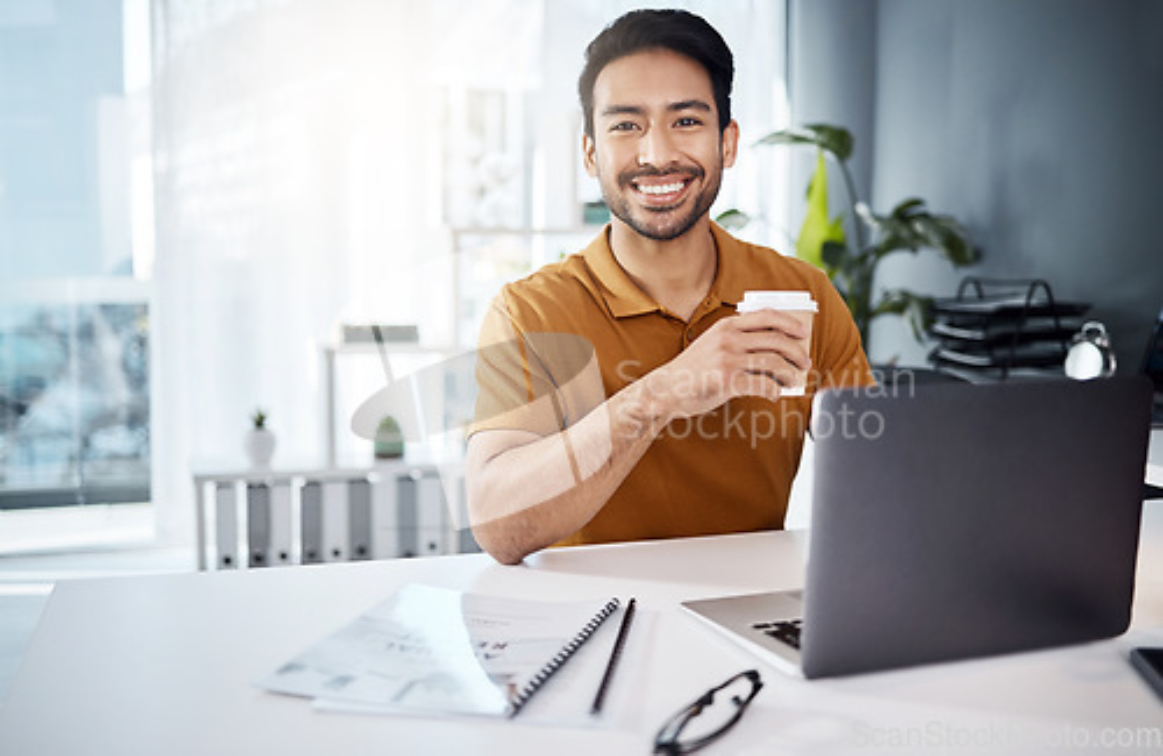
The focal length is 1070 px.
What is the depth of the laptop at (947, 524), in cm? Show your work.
Opposite edges: (686, 606), (1133, 606)
Actual size across the view ≈ 36.0 cm
Size in pixels = 1133 - 686 = 447 px
Depth = focal length × actual size / size in pixels = 1070 × 36.0 / 447 = 86.2 cm
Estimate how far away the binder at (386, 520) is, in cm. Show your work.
Opposite edges: (384, 471), (384, 559)
Actual size across the view ≈ 26.0 cm
Size in pixels = 559 - 471 = 88 px
Depth = focal length × actual size / size in pixels = 1070 × 26.0 / 88 = 316.1 cm
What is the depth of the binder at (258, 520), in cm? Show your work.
Opposite edges: (258, 483), (258, 567)
Actual size across the view ≈ 24.3 cm
Size in pixels = 567 - 483 = 84 px
Depth = focal length × actual size / size in pixels = 1070 × 24.3 / 84 = 309.5 cm
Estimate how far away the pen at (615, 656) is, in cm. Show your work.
Opposite edges: (634, 598), (593, 716)
Actual size across the view ≈ 10.6 cm
Size in pixels = √((634 - 593)² + (716 - 598)²) = 125 px
Depth = focal length × actual size / size in pixels = 1070 × 10.6 / 125 = 90.7 cm
